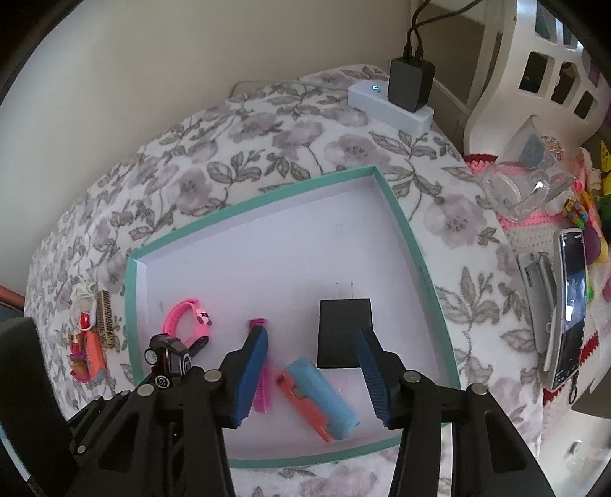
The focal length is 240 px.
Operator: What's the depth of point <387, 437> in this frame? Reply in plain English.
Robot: Point <387, 437> sits 15.1 cm from the camera.
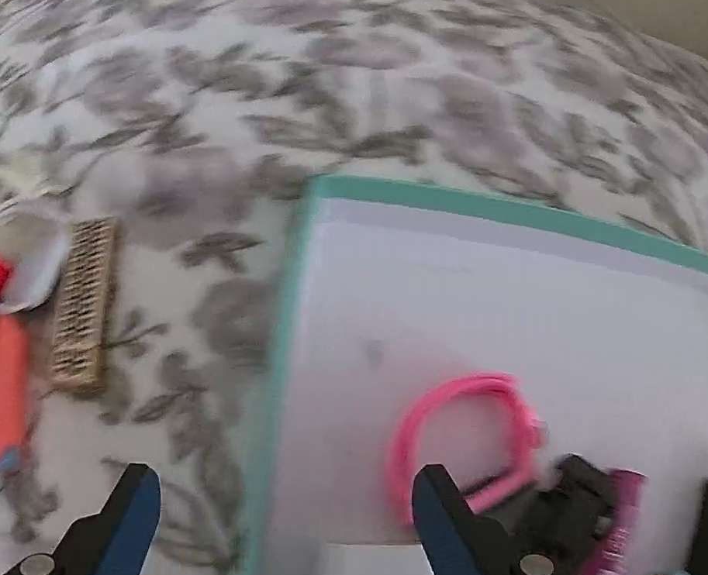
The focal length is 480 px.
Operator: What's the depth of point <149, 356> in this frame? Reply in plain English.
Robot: Point <149, 356> sits 18.6 cm from the camera.
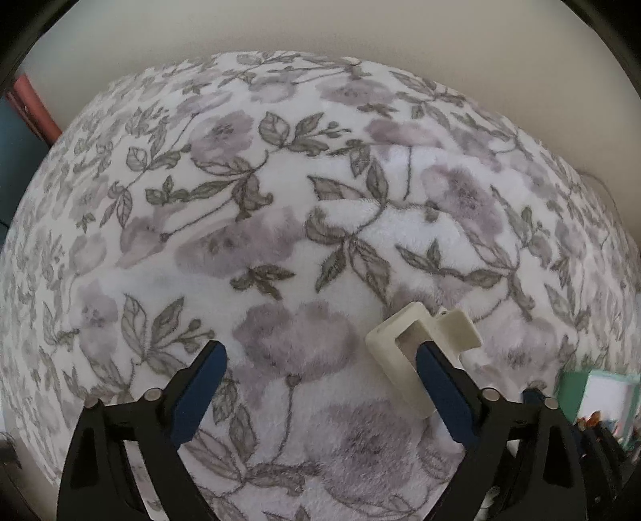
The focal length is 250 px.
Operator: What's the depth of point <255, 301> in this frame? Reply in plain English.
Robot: Point <255, 301> sits 13.9 cm from the camera.
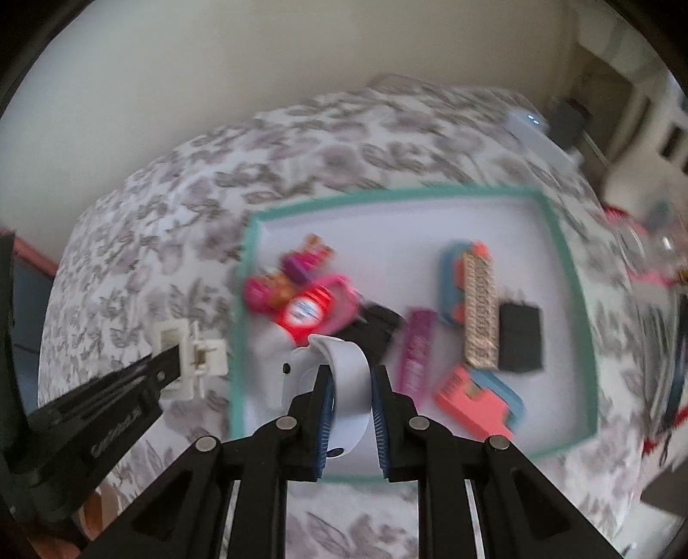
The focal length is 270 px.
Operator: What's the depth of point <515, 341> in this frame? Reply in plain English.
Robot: Point <515, 341> sits 15.9 cm from the camera.
